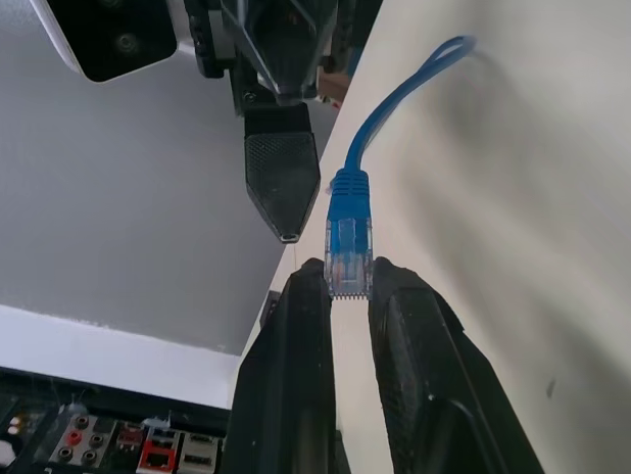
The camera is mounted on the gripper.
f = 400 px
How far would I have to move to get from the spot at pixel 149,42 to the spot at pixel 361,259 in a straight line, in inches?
4.8 inches
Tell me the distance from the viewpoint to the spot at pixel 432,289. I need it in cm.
8.0 centimeters
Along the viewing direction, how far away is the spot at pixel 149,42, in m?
0.147 meters
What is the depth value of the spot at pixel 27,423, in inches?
9.2 inches
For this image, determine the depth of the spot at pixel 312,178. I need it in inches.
5.8 inches
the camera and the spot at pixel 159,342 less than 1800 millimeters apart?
Yes
